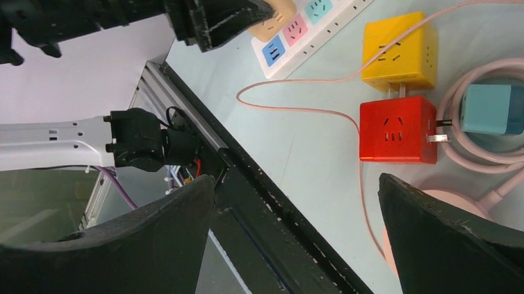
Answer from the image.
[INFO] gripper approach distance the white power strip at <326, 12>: 28 centimeters
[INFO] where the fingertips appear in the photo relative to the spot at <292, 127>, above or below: below
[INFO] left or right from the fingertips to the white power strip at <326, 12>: right
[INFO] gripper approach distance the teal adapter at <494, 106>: 10 centimeters
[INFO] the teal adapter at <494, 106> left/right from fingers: right by 17 centimeters
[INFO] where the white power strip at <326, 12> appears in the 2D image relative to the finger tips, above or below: above
